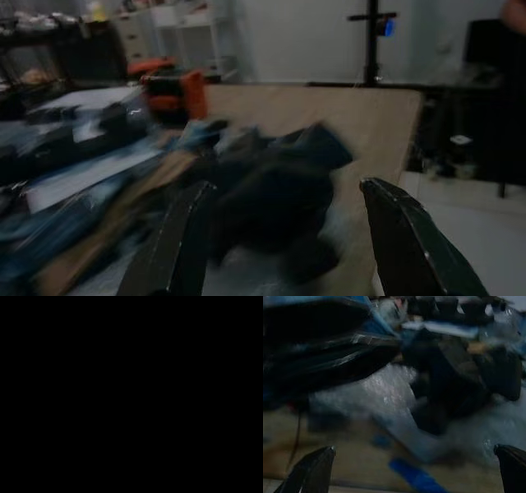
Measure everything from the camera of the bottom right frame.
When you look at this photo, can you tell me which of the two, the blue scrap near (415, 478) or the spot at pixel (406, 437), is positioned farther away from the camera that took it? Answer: The spot at pixel (406, 437)
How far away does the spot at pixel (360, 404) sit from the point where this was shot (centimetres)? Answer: ~32.6 centimetres
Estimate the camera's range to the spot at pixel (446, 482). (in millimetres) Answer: ~251 millimetres
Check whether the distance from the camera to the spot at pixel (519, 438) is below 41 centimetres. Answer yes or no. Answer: Yes
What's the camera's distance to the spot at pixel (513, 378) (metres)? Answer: ~0.255 metres
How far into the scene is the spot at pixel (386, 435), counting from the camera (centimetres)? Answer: ~30.9 centimetres
